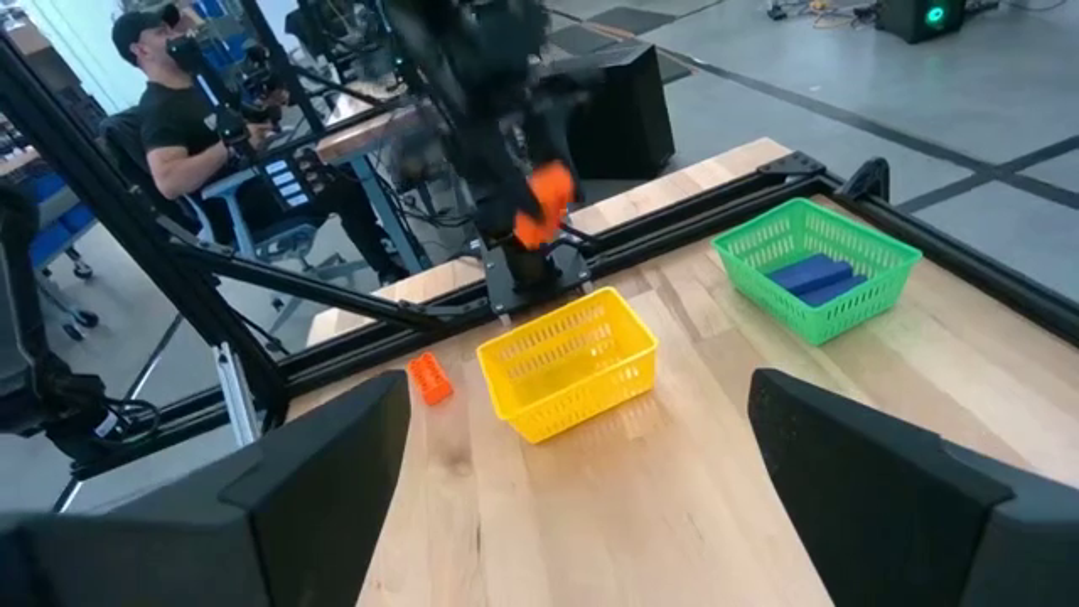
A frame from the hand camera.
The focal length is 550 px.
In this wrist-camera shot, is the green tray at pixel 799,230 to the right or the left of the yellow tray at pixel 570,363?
Right
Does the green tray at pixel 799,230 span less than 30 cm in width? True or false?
True
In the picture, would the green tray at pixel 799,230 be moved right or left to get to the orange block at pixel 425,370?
Left
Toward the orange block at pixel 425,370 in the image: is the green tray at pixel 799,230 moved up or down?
Down
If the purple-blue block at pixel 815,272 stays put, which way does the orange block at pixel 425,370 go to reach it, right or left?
Right
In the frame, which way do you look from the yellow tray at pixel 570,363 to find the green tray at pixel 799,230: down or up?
Up
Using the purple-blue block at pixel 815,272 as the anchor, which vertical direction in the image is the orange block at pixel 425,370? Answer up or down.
Down
